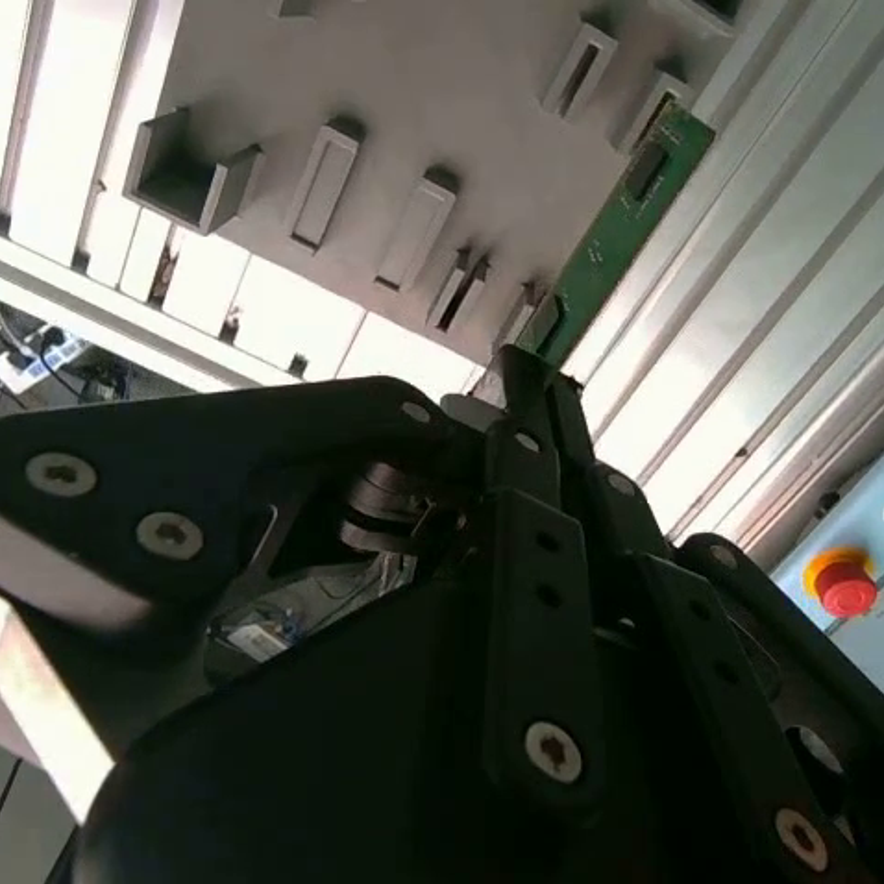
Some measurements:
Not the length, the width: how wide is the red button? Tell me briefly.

I'd put it at 26 millimetres.

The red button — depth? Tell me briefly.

It's 381 millimetres away.

